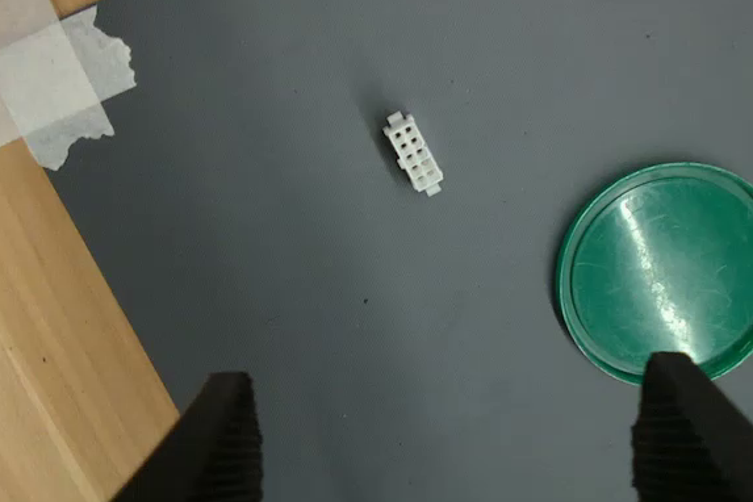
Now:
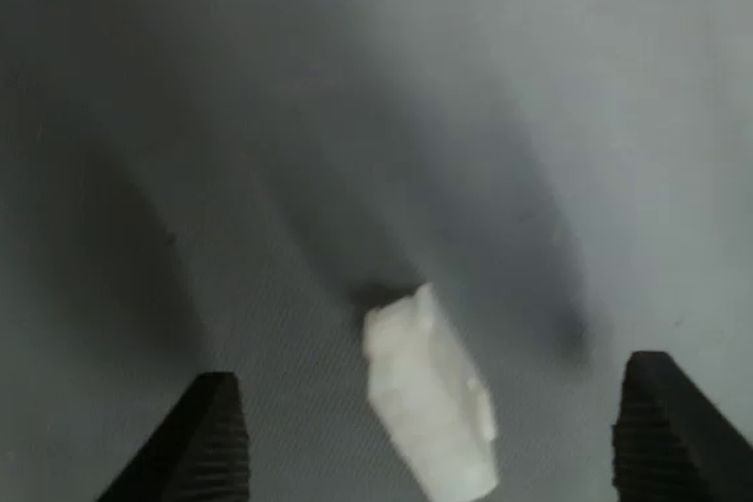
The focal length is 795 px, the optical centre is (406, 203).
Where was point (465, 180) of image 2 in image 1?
[440, 86]
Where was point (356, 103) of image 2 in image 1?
[394, 50]
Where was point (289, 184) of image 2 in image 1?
[363, 86]
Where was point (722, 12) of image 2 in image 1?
[546, 16]
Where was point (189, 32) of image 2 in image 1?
[325, 17]
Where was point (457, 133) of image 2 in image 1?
[437, 65]
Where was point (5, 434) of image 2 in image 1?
[219, 206]
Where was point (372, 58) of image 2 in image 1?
[401, 31]
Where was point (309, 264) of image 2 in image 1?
[369, 124]
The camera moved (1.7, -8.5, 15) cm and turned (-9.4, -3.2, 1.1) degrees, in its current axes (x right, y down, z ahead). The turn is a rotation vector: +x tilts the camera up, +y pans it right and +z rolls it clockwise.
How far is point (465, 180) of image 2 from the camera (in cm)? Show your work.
In image 1: (440, 86)
Lens distortion: small
With the camera's turn undone = (440, 86) rotated by (9.4, 3.2, -1.1) degrees = (483, -54)
Shift in y = -54 - 180 = -234 px
Pixels from centre = -54 - 203 = -257 px
Depth = (focal length · move down - pixels from centre · move ahead) / shift = (795 · (-8.5) - (-257) · 15) / (-234) = (-6757.5 - (-3855)) / (-234) = -2902.5 / (-234) = 12.4 cm
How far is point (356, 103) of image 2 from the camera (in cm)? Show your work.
In image 1: (394, 50)
Lens distortion: small
With the camera's turn undone = (394, 50) rotated by (9.4, 3.2, -1.1) degrees = (435, -91)
Shift in y = -91 - 103 = -194 px
Pixels from centre = -91 - 203 = -294 px
Depth = (focal length · move down - pixels from centre · move ahead) / shift = (795 · (-8.5) - (-294) · 15) / (-194) = (-6757.5 - (-4410)) / (-194) = -2347.5 / (-194) = 12.1 cm
